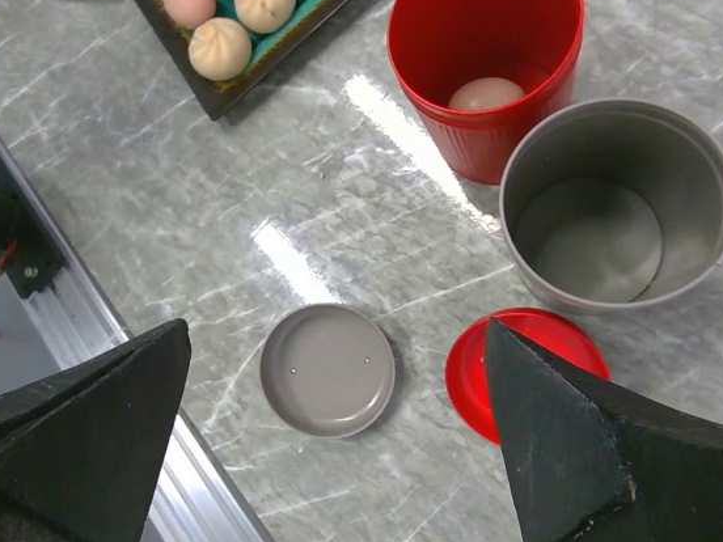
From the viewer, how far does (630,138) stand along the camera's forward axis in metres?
0.287

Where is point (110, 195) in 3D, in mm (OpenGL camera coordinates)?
(-273, 82, -551)

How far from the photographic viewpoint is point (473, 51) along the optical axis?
15.52 inches

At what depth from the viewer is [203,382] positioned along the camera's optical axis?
491 mm

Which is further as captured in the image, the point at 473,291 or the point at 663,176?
the point at 473,291

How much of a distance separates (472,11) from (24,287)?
54.2cm

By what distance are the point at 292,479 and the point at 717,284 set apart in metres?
0.368

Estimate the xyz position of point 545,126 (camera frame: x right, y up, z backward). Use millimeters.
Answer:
(94, 74, -264)

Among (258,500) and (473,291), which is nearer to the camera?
(473,291)

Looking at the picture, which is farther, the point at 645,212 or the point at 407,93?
the point at 645,212

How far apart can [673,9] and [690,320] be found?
0.234 meters

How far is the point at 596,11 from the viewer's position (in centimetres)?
40.7

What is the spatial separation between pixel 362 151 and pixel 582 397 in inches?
15.58

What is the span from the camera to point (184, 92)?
0.531 meters

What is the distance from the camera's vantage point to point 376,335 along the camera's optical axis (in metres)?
0.429

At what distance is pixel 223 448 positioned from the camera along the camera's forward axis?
0.478 meters

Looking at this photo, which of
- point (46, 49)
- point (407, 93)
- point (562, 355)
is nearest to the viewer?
point (407, 93)

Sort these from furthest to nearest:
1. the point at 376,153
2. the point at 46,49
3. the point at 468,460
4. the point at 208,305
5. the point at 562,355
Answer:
the point at 46,49, the point at 208,305, the point at 376,153, the point at 468,460, the point at 562,355

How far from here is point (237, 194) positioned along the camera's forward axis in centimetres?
49.8

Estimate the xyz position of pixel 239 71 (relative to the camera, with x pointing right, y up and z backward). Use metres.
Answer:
(-0.117, 0.190, -0.485)

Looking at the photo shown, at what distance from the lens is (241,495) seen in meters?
0.467

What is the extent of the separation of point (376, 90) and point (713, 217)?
29.3 centimetres
